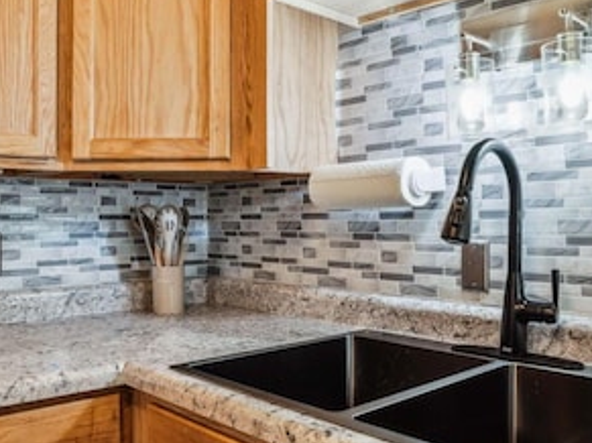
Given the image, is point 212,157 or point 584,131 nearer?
point 584,131

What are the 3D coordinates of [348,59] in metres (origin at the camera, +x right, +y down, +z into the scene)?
(0.14, -0.43, 1.72)

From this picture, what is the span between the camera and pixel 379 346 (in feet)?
4.80

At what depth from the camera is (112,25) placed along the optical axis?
5.15 feet

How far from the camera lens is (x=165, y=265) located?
192 centimetres

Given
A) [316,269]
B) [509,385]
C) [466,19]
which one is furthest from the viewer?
[316,269]

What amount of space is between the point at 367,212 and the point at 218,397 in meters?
0.76

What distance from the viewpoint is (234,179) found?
1.95m

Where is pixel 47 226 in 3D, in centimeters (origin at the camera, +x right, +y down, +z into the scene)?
(-69, 1, 185)

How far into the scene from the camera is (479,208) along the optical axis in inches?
56.4

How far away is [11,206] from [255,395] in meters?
1.07

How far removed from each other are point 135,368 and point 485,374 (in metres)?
0.65

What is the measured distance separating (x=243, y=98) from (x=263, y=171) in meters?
0.19

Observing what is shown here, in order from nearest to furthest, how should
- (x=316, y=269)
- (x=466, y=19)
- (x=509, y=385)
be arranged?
(x=509, y=385), (x=466, y=19), (x=316, y=269)

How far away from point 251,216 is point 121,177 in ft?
1.32

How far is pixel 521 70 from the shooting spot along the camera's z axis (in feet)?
4.45

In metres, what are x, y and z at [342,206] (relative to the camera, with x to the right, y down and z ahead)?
(0.11, -0.04, 1.51)

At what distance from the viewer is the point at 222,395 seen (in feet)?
3.43

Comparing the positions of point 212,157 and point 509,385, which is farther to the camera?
point 212,157

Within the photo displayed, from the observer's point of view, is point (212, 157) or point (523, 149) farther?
point (212, 157)

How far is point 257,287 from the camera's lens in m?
1.93

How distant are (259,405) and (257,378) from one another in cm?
38

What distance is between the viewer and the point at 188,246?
2104mm
